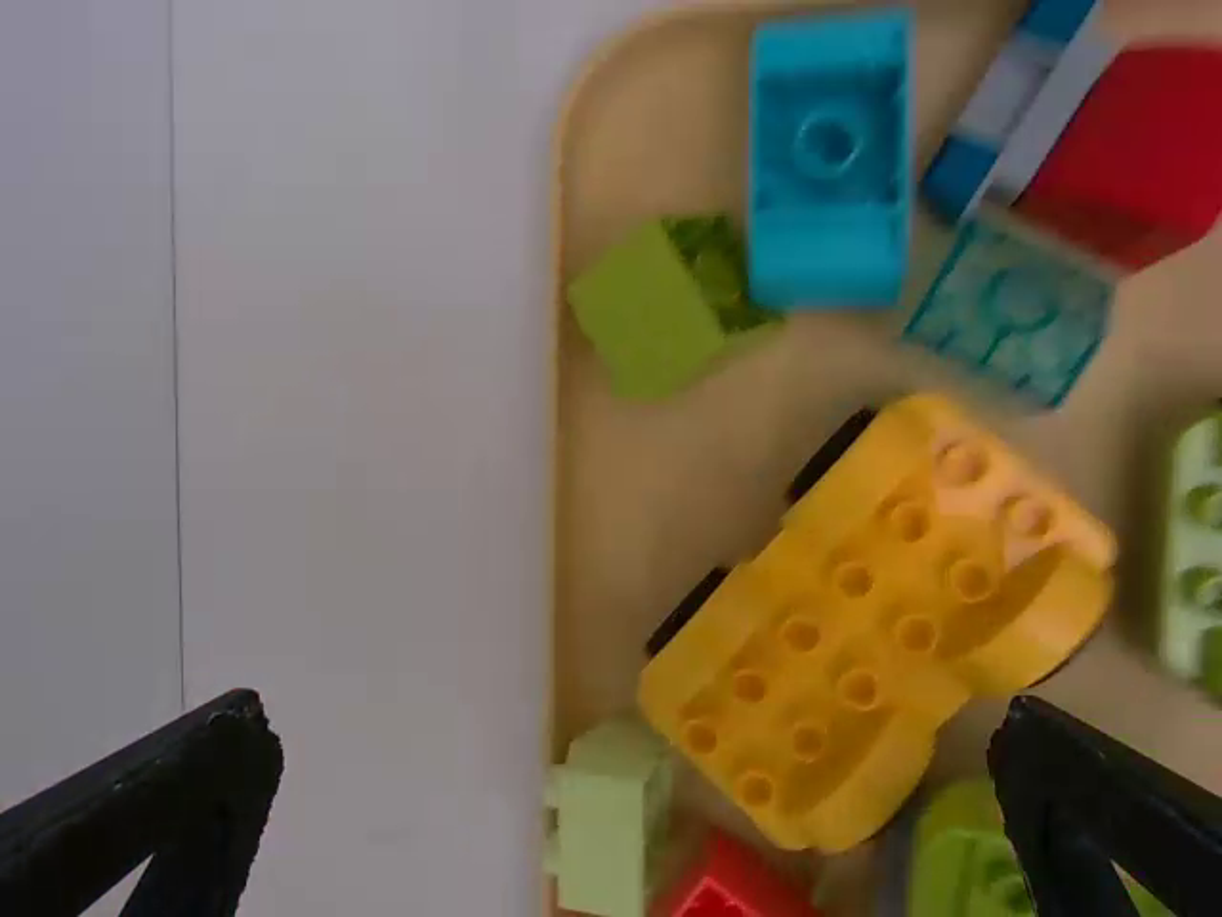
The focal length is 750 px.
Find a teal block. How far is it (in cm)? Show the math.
Location: (1012, 304)
Edges: (941, 266), (1093, 350)
Apparent size = √((1093 - 941)² + (350 - 266)²) = 174 px
Real size ≈ 3.4 cm
Distance from the camera = focal length · real size / apparent size = 750 · 3.4 / 174 = 14.7 cm
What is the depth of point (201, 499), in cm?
23.5
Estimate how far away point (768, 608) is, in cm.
16.5
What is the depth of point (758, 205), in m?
0.165
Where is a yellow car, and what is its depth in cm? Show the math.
Location: (860, 612)
Edges: (727, 799), (1033, 470)
Apparent size = √((1033 - 727)² + (799 - 470)²) = 449 px
Real size ≈ 9.8 cm
Distance from the camera = focal length · real size / apparent size = 750 · 9.8 / 449 = 16.4 cm
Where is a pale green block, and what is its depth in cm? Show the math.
Location: (606, 822)
Edges: (554, 806), (653, 827)
Apparent size = √((653 - 554)² + (827 - 806)²) = 101 px
Real size ≈ 2.3 cm
Distance from the camera = focal length · real size / apparent size = 750 · 2.3 / 101 = 17.1 cm
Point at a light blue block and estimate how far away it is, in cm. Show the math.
Location: (829, 163)
Edges: (749, 159), (909, 159)
Apparent size = 909 - 749 = 160 px
Real size ≈ 3.4 cm
Distance from the camera = focal length · real size / apparent size = 750 · 3.4 / 160 = 15.9 cm
